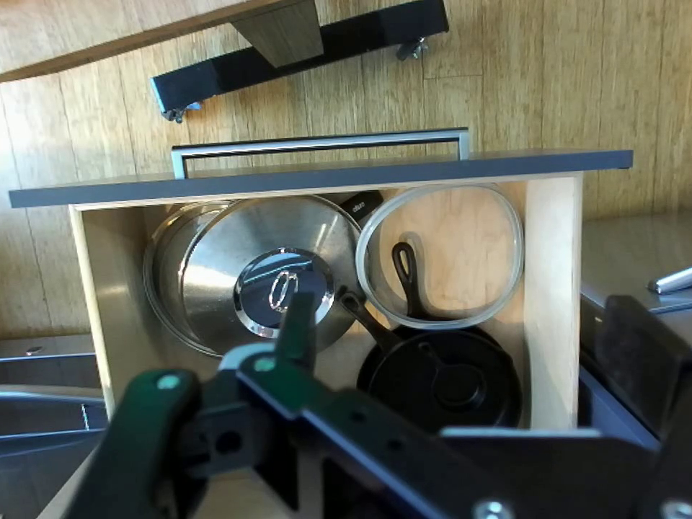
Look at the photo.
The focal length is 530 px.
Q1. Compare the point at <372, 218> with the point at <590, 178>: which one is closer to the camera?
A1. the point at <372, 218>

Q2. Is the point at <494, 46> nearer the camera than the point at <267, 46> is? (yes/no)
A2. no

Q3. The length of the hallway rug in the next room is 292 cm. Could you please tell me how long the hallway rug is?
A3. It is 292 cm long.

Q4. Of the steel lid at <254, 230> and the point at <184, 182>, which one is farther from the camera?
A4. the steel lid at <254, 230>

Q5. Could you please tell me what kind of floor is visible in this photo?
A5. The floor is made of light-coloured wooden planks.

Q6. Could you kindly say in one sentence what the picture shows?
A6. The picture shows an open drawer of cookware viewed from above, with dark gripper parts in the foreground.

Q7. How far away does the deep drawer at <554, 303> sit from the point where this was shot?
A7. roughly 28.3 inches

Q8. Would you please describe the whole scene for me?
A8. An open wooden drawer with a dark grey front and a metal bar handle is seen from above. Inside are a large shiny metal lid, a clear round rim and black pans with handles. Dark parts of a gripper cover the lower part of the view, and a wood-plank floor lies beyond the drawer.

